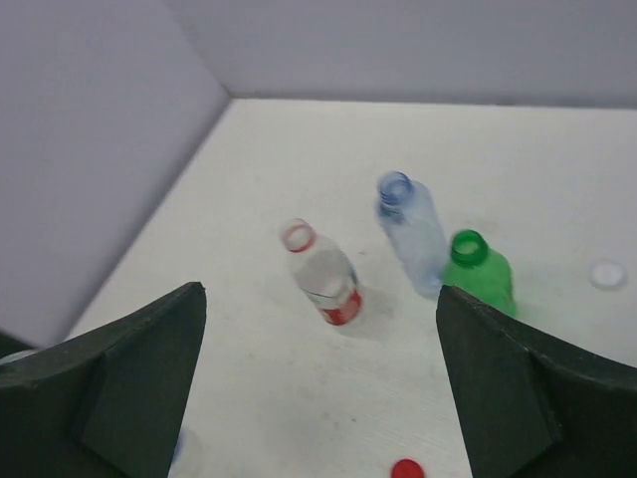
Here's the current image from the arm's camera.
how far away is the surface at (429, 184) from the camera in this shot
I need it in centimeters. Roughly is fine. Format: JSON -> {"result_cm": 60}
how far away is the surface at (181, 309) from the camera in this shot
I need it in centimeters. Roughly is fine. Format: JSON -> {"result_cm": 13}
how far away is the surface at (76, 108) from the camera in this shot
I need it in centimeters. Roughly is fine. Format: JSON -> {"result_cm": 69}
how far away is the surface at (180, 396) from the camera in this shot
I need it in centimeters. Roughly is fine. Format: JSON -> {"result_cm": 12}
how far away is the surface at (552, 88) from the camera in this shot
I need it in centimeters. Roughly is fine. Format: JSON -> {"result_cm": 56}
